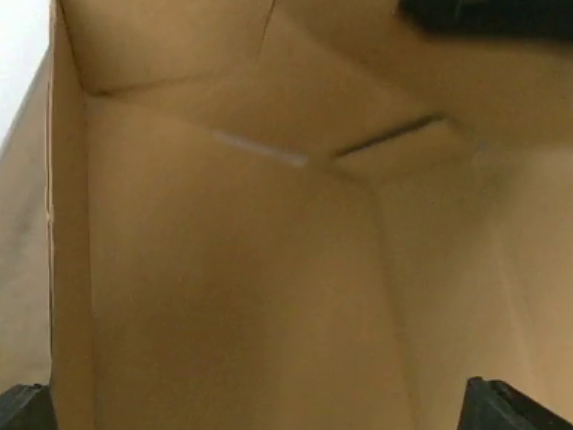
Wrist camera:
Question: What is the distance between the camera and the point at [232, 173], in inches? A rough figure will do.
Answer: Estimated at 9 inches.

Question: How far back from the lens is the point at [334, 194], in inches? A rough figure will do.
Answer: The point at [334, 194] sits about 11 inches away.

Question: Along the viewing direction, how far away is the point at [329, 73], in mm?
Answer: 200 millimetres or so.

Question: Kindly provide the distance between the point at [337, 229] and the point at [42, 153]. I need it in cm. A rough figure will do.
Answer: My estimate is 36 centimetres.

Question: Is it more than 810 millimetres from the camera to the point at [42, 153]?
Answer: no

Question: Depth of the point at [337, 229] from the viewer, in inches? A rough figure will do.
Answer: Approximately 11 inches.

